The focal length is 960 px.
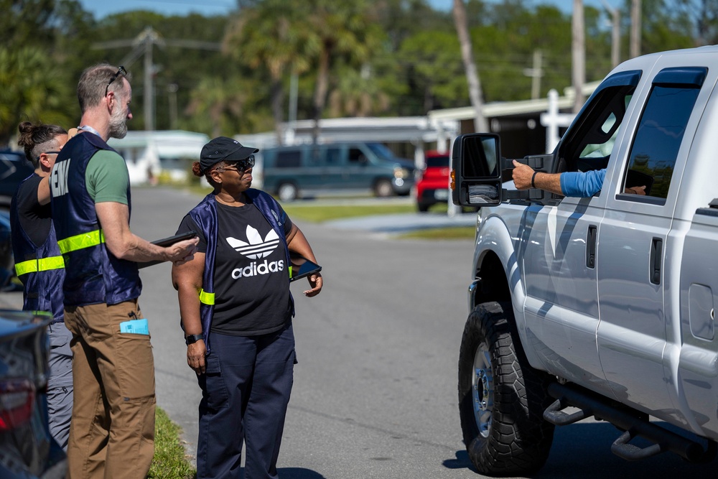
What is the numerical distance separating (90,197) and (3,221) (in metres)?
9.21

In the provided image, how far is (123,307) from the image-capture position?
389cm

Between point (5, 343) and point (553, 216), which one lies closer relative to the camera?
point (5, 343)

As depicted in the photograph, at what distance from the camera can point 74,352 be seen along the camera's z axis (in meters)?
4.11

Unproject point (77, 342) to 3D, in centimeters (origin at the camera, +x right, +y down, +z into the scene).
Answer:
(-120, 44, 407)

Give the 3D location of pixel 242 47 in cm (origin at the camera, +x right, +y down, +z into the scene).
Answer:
(-558, -921, 4572)

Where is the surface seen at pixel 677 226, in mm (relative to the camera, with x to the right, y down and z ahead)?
(1220, -49, 3658)

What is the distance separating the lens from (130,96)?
159 inches

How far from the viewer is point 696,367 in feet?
11.5

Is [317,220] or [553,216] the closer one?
[553,216]

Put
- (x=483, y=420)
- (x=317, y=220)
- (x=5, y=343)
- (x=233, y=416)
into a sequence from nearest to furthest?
1. (x=5, y=343)
2. (x=233, y=416)
3. (x=483, y=420)
4. (x=317, y=220)

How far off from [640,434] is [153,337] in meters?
6.87

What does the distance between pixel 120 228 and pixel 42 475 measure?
111 cm

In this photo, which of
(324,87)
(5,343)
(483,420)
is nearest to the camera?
(5,343)

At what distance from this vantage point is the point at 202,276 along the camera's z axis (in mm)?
4395

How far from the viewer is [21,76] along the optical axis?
26891 mm

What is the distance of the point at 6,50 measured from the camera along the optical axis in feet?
91.0

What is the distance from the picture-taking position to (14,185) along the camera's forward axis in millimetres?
18672

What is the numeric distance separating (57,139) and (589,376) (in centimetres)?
296

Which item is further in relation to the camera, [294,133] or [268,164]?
[294,133]

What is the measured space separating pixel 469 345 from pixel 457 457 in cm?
72

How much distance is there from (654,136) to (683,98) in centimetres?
21

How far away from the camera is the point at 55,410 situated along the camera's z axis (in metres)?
4.60
